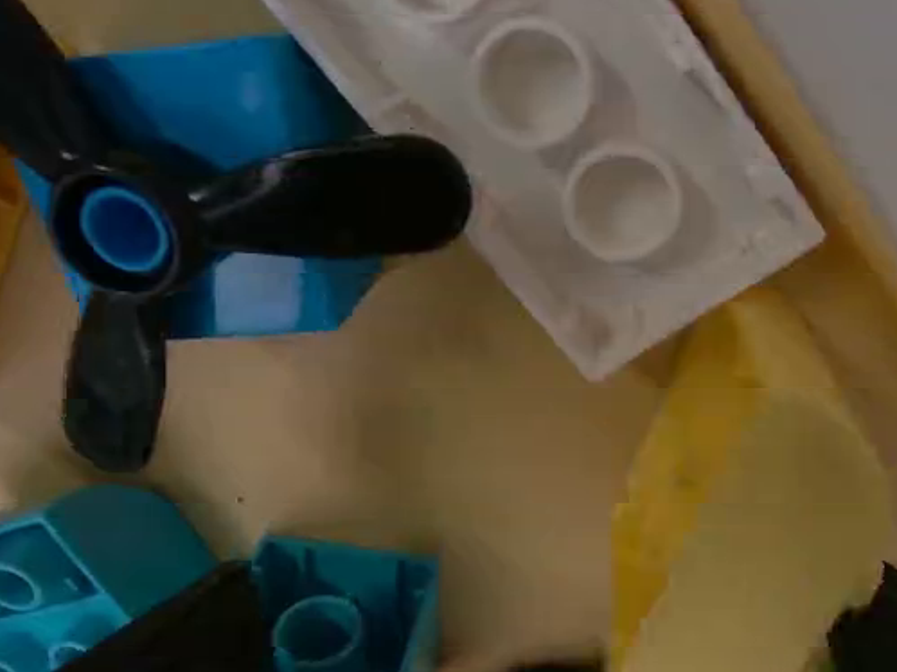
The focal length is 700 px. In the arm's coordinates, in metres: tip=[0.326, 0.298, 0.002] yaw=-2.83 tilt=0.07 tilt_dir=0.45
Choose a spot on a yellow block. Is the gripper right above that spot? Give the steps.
Yellow block: at (750, 523)
Going straight down, the gripper lands at: (552, 492)
Gap right in the image ≈ 0.023 m
Gap up in the image ≈ 0.022 m (measured parallel to the ground, though from here the point appears below the landing spot)
Image right, in the arm's axes = (cos(yaw), sin(yaw)) = (cos(-2.83), sin(-2.83)) = (-0.952, -0.307)
Image up, in the arm's axes = (-sin(yaw), cos(yaw)) = (0.307, -0.952)
Move = gap right × image right + gap up × image up = 0.023 × (-0.952, -0.307) + 0.022 × (0.307, -0.952) = (-0.015, -0.028) m
Target = tip + move = (0.326, 0.298) + (-0.015, -0.028) = (0.311, 0.270) m
Length of the move = √((-0.015)² + (-0.028)²) = 0.032 m
Lined up (within 0.02 m)? 0.032 ≥ 0.02, so no
